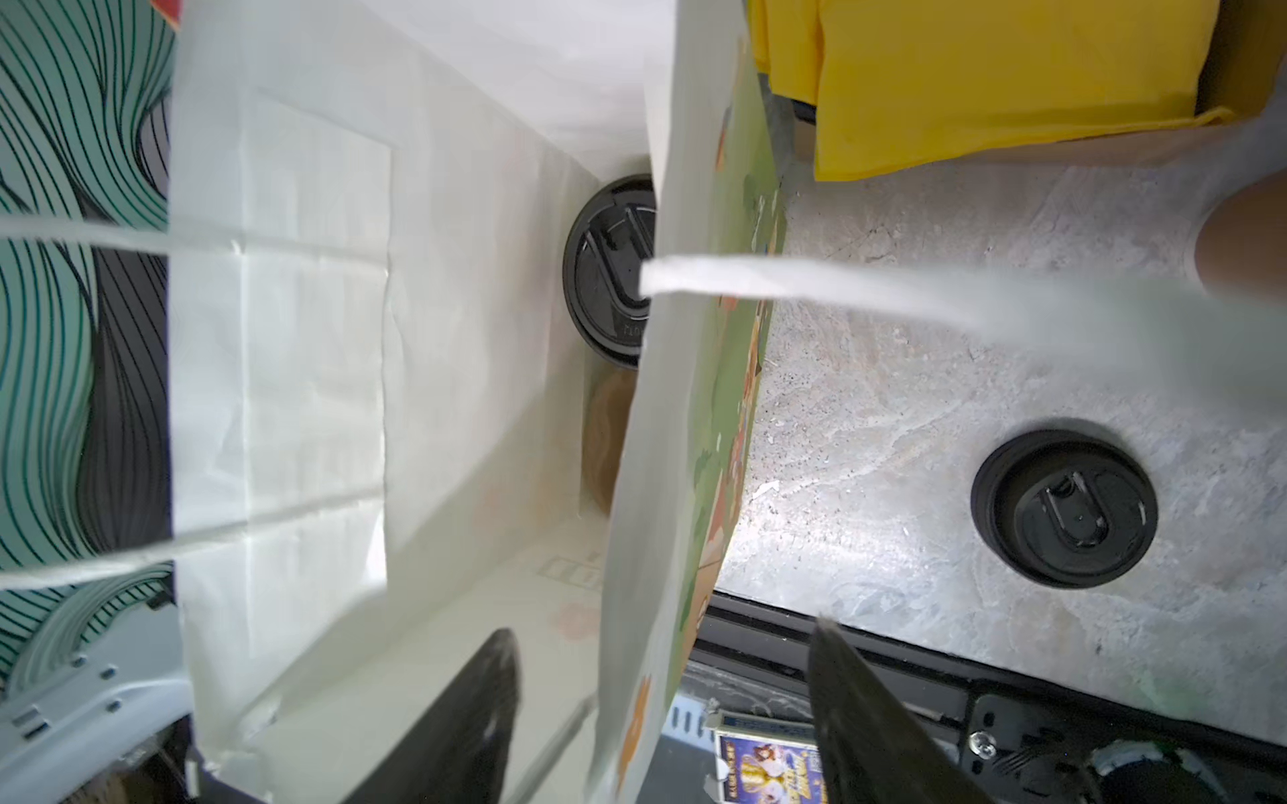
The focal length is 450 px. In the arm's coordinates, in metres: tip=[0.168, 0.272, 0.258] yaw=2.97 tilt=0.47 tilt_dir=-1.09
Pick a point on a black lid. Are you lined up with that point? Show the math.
Black lid: pixel (1061, 495)
Where the gripper would land: (758, 433)
Gap right in the image ≈ 0.174 m
Gap up in the image ≈ -0.023 m
Image right, in the arm's axes = (cos(yaw), sin(yaw)) = (cos(2.97), sin(2.97)) = (-0.985, 0.171)
Image up, in the arm's axes = (-sin(yaw), cos(yaw)) = (-0.171, -0.985)
Move = gap right × image right + gap up × image up = 0.174 × (-0.985, 0.171) + (-0.023) × (-0.171, -0.985) = (-0.167, 0.052) m
New position = tip + move = (0.168, 0.272) + (-0.167, 0.052) = (0.001, 0.324) m
Distance to move = √((-0.167)² + 0.052²) = 0.175 m
Lined up (within 0.02 m)? 0.175 ≥ 0.02, so no
